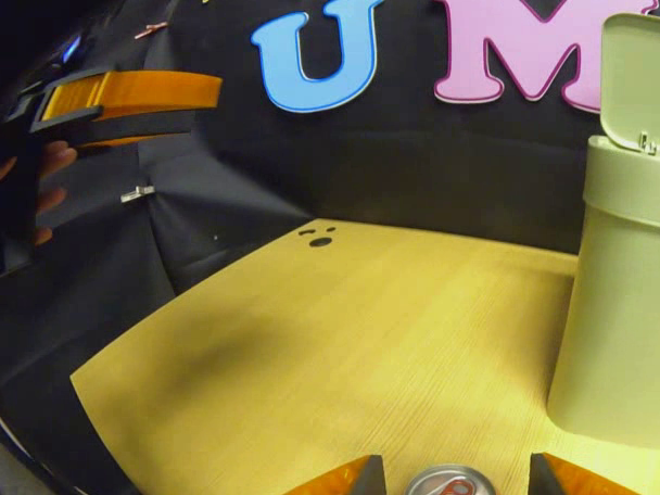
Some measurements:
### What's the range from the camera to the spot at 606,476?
161 mm.

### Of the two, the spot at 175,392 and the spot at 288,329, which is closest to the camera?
The spot at 175,392.

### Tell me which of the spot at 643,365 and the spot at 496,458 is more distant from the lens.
The spot at 496,458.

